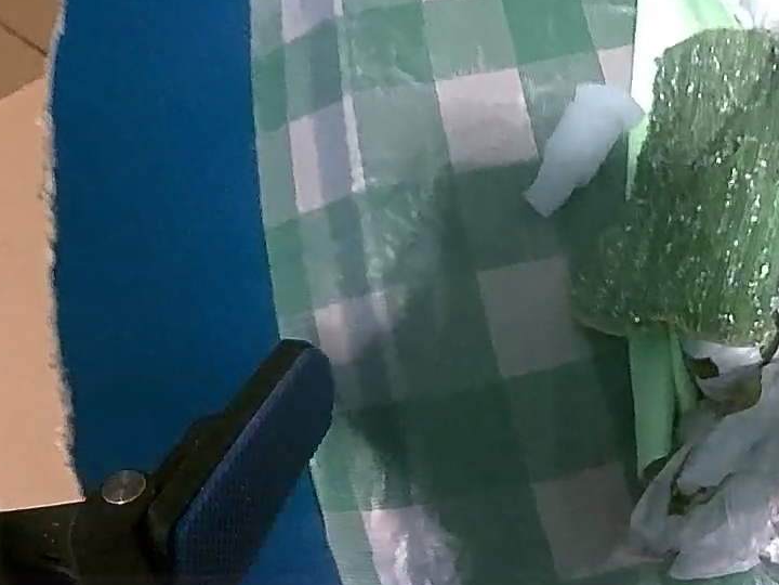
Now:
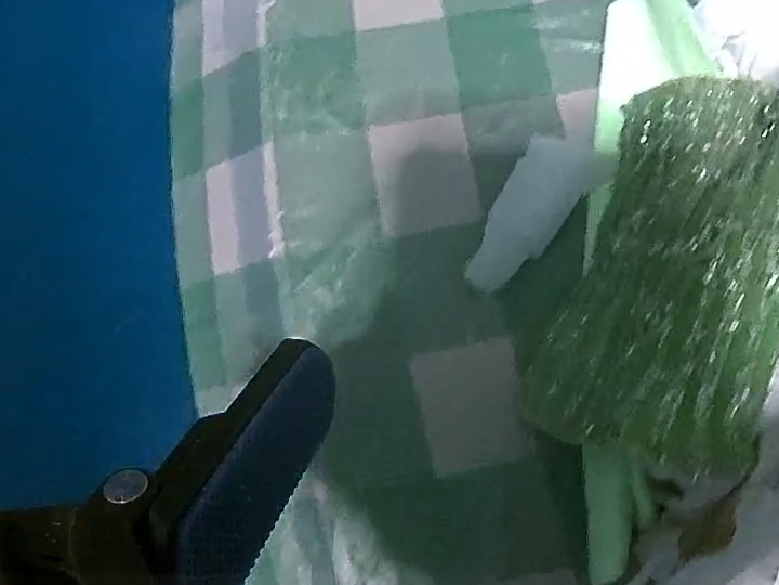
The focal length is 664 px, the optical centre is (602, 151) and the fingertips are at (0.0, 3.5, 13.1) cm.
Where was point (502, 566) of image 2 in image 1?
[558, 461]
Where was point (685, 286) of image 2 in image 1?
[712, 190]
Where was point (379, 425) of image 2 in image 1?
[449, 336]
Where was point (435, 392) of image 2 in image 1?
[500, 304]
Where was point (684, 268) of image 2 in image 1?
[711, 177]
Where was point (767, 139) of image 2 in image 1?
[776, 71]
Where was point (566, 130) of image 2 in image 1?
[607, 79]
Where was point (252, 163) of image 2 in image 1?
[333, 115]
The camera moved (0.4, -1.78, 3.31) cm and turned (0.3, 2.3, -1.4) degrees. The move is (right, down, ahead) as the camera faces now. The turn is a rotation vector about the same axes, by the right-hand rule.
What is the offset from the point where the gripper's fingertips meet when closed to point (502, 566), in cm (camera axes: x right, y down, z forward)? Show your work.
Match in image 1: (558, 461)
Lens distortion: too large to triangulate
Depth by eye ≈ 15.6 cm
Right of the camera ≈ -2.8 cm
Down from the camera ≈ 11.4 cm
Offset = (right, down, depth) - fingertips = (-2.8, 11.4, 15.6) - (0.0, 3.5, 13.1) = (-2.8, 7.9, 2.5) cm
If I closed now, would that point be between the fingertips? no
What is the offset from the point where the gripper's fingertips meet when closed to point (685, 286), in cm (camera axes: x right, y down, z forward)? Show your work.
Match in image 1: (712, 190)
Lens distortion: small
With the camera's turn undone = (712, 190) rotated by (-0.3, -2.3, 1.4) degrees = (684, 196)
Disparity in y = 196 - 286 = -90 px
Pixels from centre = 196 - 151 = 45 px
Depth = (focal length · move down - pixels from centre · move ahead) / disparity = (664 · (-1.78) - 45 · 3.31) / (-90) = (-1181.92 - 148.95) / (-90) = -1330.87 / (-90) = 14.8 cm
Right of the camera = (x - centre x) · depth / focal length = (685 - 602) · 14.8 / 664 = 1.9 cm
Down from the camera = (y - centre y) · depth / focal length = (286 - 151) · 14.8 / 664 = 3.0 cm
Offset = (right, down, depth) - fingertips = (1.9, 3.0, 14.8) - (0.0, 3.5, 13.1) = (1.9, -0.5, 1.7) cm
If I closed now, would that point be between the fingertips? no
